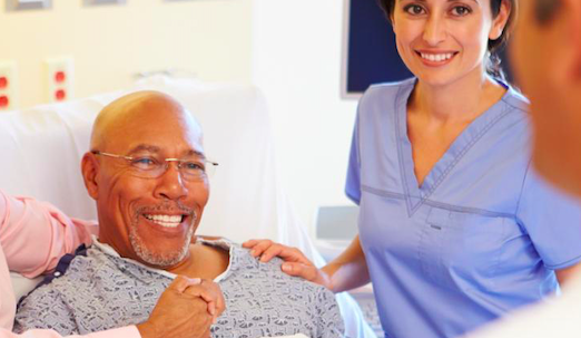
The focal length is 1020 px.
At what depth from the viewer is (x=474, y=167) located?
2.10 meters

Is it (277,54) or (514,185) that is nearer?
(514,185)

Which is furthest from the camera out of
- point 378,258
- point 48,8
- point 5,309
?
point 48,8

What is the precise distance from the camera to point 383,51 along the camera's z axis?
298 centimetres

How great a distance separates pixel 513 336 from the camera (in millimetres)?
665

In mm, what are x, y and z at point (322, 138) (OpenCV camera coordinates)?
(124, -118, 3991)

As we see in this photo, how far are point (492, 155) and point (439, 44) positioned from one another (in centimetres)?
25

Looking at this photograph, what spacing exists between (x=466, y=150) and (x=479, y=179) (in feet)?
0.21

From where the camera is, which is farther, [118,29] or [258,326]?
[118,29]

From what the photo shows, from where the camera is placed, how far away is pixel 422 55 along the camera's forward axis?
83.9 inches

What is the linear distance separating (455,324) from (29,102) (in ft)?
4.53

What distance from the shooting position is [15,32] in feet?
9.02

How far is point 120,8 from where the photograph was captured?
301cm

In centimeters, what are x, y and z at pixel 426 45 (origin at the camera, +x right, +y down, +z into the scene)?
(28, -25, 211)

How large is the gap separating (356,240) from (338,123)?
162 cm

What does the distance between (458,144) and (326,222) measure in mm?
1076

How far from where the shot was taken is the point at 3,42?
2722mm

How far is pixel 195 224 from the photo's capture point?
2090 millimetres

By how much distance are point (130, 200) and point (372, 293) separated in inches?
37.4

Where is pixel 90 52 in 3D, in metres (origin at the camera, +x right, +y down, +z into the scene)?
(-0.58, -0.34, 2.95)

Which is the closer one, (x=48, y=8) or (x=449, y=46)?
(x=449, y=46)

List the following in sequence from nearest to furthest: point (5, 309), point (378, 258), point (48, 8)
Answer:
point (5, 309)
point (378, 258)
point (48, 8)

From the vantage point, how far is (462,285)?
2.05 metres
